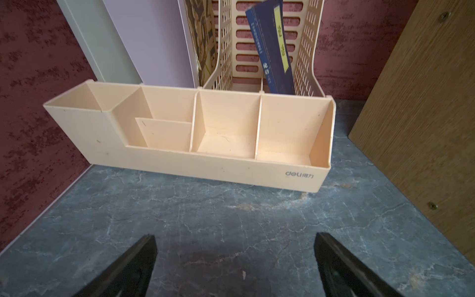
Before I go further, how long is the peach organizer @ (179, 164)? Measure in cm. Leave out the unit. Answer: 32.3
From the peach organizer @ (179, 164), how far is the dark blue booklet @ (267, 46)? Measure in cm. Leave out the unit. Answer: 18.9
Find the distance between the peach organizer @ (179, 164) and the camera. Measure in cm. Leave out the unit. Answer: 21.4
